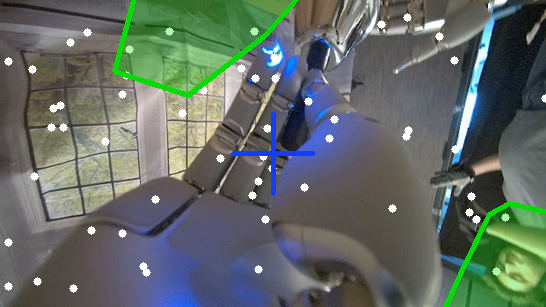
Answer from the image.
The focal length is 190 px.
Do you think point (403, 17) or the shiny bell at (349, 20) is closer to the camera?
shiny bell at (349, 20)
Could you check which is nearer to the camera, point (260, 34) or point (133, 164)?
point (133, 164)
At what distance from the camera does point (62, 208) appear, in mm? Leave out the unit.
406
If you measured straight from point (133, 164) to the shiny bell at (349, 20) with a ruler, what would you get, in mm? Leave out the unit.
530
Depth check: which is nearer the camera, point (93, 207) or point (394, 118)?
point (93, 207)
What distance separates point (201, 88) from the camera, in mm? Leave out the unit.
513
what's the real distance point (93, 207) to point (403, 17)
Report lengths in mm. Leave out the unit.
722
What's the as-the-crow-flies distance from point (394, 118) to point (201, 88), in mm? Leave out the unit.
1868
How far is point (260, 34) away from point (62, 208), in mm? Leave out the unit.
692
